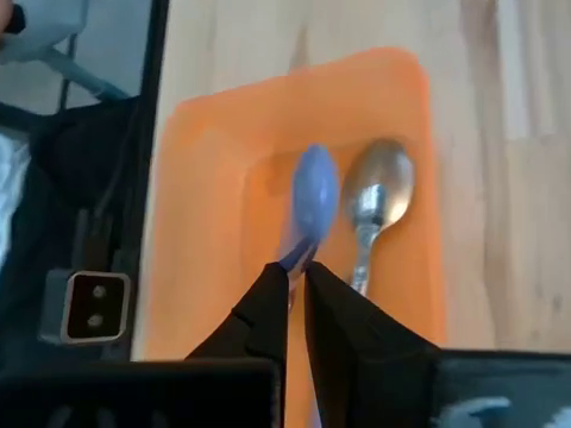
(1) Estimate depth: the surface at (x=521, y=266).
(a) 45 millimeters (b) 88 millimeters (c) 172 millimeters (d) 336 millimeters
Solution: c
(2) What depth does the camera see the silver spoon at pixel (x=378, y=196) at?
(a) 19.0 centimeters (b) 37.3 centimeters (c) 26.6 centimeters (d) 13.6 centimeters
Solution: a
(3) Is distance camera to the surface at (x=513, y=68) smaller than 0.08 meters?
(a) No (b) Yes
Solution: a
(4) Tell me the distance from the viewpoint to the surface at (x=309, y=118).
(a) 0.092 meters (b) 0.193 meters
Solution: b
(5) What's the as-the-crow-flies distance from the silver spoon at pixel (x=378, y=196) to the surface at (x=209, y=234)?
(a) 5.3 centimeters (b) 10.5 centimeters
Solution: b
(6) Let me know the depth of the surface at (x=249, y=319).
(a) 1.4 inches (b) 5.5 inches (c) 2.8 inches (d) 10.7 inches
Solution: c
